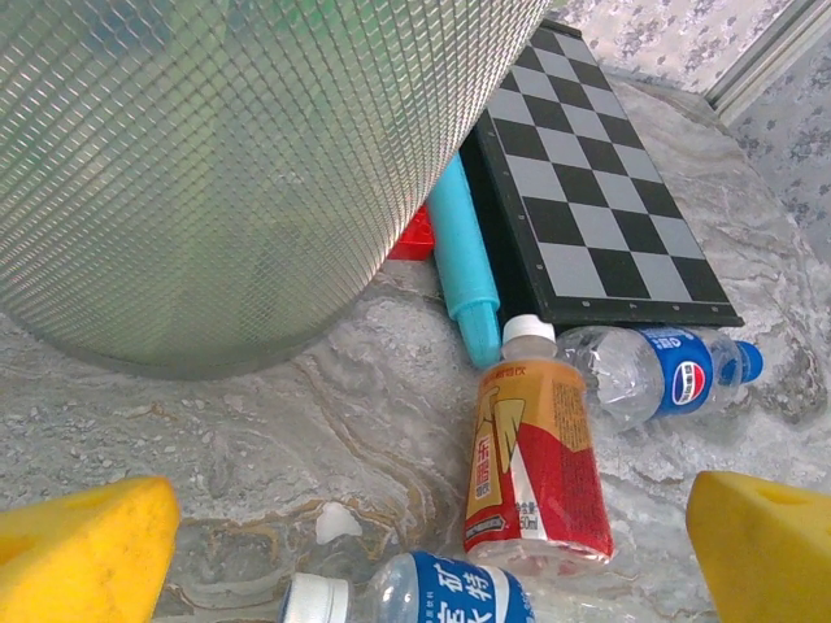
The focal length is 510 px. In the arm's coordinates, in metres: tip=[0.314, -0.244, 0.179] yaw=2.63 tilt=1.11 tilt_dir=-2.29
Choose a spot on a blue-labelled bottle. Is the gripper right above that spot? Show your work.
Blue-labelled bottle: at (644, 375)
Going straight down, the gripper lands at: (304, 583)
Gap right in the picture ≈ 0.172 m
Gap up in the picture ≈ 0.112 m
Picture right, in the arm's axes = (cos(yaw), sin(yaw)) = (cos(2.63), sin(2.63)) = (-0.872, 0.490)
Picture up, in the arm's axes = (-sin(yaw), cos(yaw)) = (-0.490, -0.872)
Move = gap right * picture right + gap up * picture up = 0.172 * (-0.872, 0.490) + 0.112 * (-0.490, -0.872) = (-0.205, -0.013) m
Target = tip + move = (0.314, -0.244) + (-0.205, -0.013) = (0.109, -0.257) m
Length of the move = sqrt((-0.205)^2 + (-0.013)^2) = 0.205 m
Lined up (within 0.02 m)? 0.205 >= 0.02, so no
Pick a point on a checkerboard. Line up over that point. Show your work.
Checkerboard: at (607, 252)
Going straight down, the gripper lands at: (304, 583)
Gap right in the picture ≈ 0.176 m
Gap up in the picture ≈ 0.211 m
Picture right, in the arm's axes = (cos(yaw), sin(yaw)) = (cos(2.63), sin(2.63)) = (-0.872, 0.490)
Picture up, in the arm's axes = (-sin(yaw), cos(yaw)) = (-0.490, -0.872)
Move = gap right * picture right + gap up * picture up = 0.176 * (-0.872, 0.490) + 0.211 * (-0.490, -0.872) = (-0.257, -0.098) m
Target = tip + move = (0.314, -0.244) + (-0.257, -0.098) = (0.057, -0.342) m
Length of the move = sqrt((-0.257)^2 + (-0.098)^2) = 0.275 m
Already lined up (within 0.02 m)? 0.275 >= 0.02, so no
